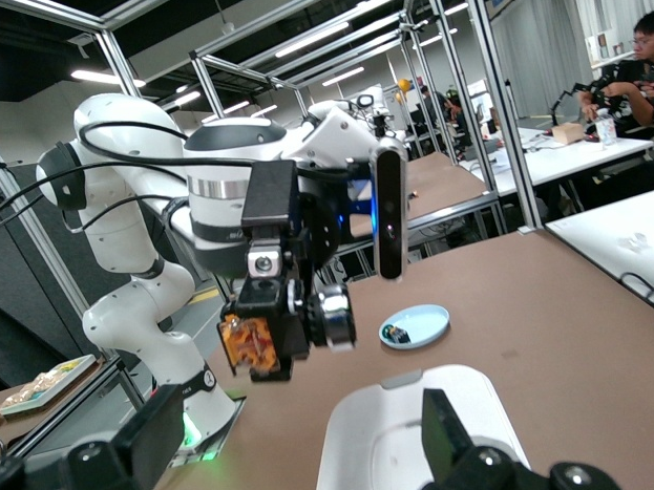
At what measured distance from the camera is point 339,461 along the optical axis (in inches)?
19.75

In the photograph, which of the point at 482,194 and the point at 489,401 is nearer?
the point at 489,401

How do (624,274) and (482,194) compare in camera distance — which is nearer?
(624,274)

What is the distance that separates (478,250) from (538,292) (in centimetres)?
40.7

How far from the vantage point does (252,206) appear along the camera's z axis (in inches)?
12.24

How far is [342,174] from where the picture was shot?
339 millimetres

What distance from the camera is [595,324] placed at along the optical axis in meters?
0.800

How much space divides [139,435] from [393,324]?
1.013 meters

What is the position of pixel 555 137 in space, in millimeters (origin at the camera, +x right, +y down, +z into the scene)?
(1583, -741, 2769)

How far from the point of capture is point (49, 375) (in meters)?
1.715

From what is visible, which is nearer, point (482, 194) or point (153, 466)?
point (153, 466)

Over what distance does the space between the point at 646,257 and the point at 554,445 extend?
0.616m

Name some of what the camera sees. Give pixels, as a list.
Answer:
- box (415, 437)

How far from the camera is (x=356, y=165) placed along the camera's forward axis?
0.341m

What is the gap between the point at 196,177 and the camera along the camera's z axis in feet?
1.240

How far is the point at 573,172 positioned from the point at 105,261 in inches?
86.28

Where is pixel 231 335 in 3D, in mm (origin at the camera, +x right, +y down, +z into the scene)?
(-60, 57, 257)

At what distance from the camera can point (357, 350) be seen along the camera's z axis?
41.84 inches
